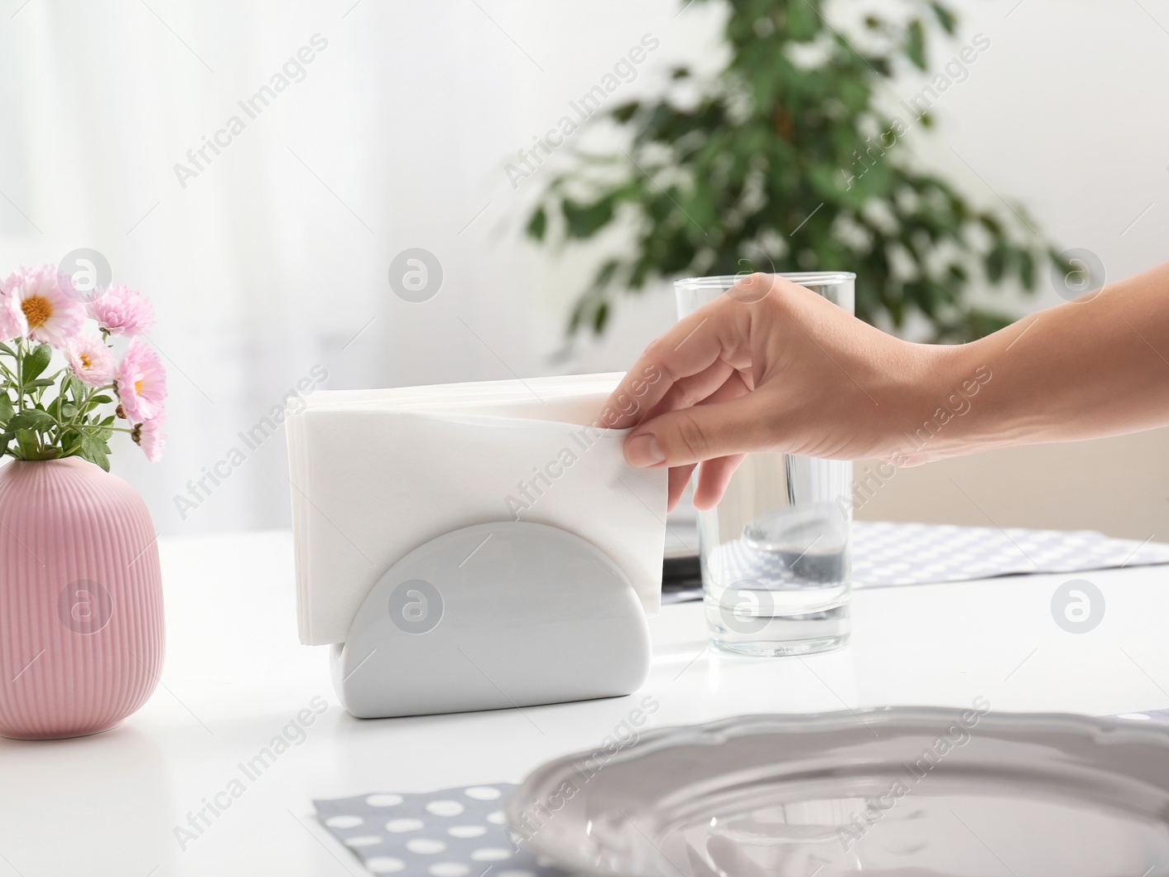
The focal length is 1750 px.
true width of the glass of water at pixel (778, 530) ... 3 inches
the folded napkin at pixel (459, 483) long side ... 6 inches
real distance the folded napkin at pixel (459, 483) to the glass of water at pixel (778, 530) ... 6 inches
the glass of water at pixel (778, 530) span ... 7 inches
